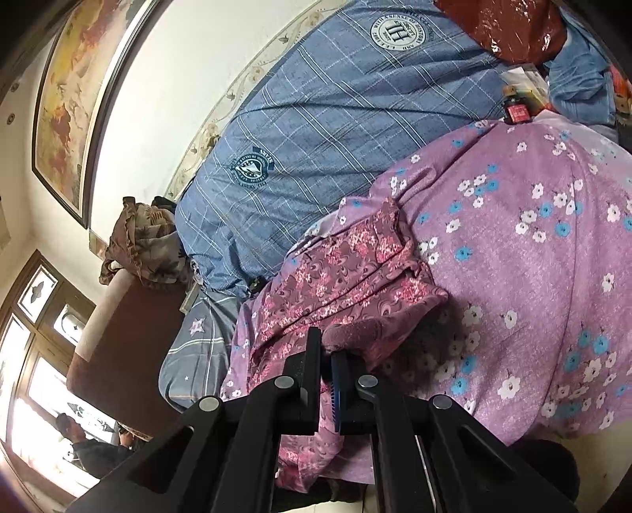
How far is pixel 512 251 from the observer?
0.745 ft

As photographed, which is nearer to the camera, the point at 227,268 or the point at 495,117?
the point at 495,117

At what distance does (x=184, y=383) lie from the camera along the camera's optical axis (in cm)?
60.0

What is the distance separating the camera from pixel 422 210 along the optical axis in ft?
1.317

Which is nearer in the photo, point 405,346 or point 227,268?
point 405,346

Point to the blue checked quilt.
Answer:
(335, 118)

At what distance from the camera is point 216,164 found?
66.6 centimetres

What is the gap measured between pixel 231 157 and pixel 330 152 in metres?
0.307

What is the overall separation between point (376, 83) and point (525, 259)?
0.446 metres

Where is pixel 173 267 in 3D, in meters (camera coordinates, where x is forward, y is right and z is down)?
(0.921, -0.639, -0.015)

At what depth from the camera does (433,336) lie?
268 millimetres

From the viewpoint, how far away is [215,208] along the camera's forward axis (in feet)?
2.413

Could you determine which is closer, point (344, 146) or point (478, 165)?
point (478, 165)

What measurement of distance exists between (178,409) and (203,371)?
0.182 m

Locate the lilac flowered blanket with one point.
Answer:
(533, 252)

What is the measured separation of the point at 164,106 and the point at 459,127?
109.9 cm

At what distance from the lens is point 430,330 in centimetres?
27.4

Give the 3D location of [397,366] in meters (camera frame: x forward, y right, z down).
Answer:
(0.285, 0.098, 0.123)

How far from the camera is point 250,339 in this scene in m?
0.605
